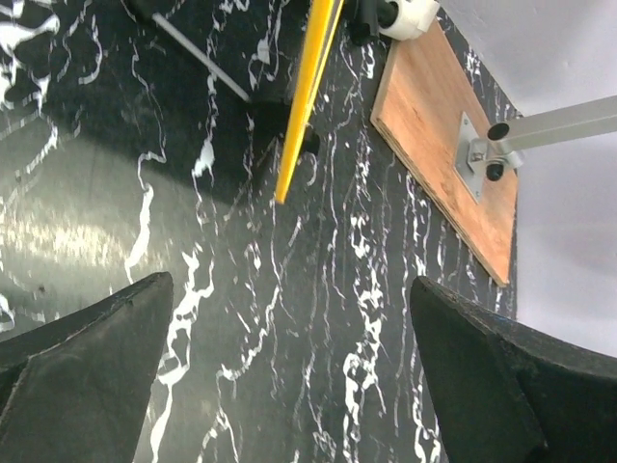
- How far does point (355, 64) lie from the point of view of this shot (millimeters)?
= 427
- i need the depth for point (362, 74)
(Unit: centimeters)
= 43.4
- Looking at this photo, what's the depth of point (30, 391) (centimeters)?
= 6.8
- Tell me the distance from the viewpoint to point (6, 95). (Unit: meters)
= 0.195
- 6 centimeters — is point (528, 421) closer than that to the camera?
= No.
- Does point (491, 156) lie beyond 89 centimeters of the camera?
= No.
